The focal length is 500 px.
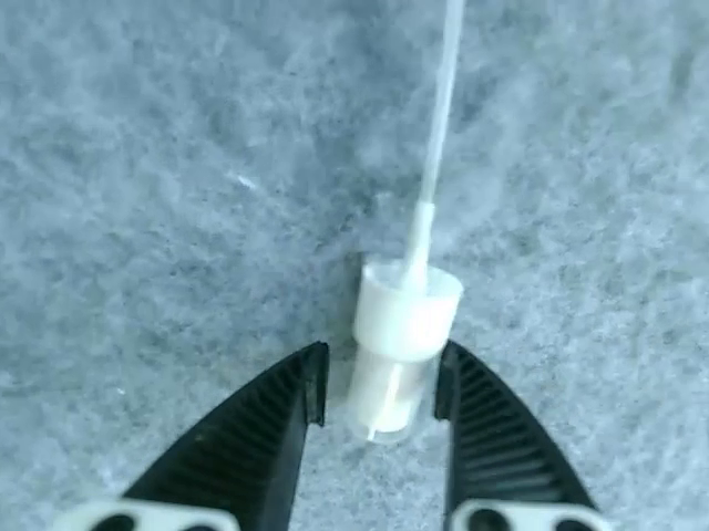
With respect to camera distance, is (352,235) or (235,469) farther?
(352,235)

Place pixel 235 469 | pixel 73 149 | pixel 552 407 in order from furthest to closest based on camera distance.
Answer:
1. pixel 552 407
2. pixel 73 149
3. pixel 235 469

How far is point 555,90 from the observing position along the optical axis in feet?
0.387

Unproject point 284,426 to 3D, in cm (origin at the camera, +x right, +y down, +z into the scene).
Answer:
(-1.6, 3.0, 9.5)

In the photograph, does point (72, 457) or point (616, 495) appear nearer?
point (72, 457)

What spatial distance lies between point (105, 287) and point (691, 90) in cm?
14.8

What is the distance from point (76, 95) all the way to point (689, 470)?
0.204 meters

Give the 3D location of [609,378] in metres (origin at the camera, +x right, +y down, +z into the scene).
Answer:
(0.071, 0.033, 0.147)

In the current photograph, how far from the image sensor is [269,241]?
0.383 ft

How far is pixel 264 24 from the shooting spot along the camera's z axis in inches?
4.06

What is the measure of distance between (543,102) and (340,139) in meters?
0.049

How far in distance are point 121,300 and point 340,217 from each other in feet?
0.176

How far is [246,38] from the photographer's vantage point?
0.103 m

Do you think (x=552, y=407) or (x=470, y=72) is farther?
(x=552, y=407)

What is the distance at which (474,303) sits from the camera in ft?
0.430

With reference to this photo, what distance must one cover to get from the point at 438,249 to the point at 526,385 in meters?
0.050

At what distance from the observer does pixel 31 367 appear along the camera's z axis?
0.375 ft

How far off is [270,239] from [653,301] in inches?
4.24

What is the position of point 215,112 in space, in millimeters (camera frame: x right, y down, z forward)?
(-32, -33, 106)

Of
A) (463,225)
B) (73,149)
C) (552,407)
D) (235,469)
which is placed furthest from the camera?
(552,407)

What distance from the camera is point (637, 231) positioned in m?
0.134

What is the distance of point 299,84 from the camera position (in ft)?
0.353

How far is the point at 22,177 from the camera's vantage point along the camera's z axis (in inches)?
4.06
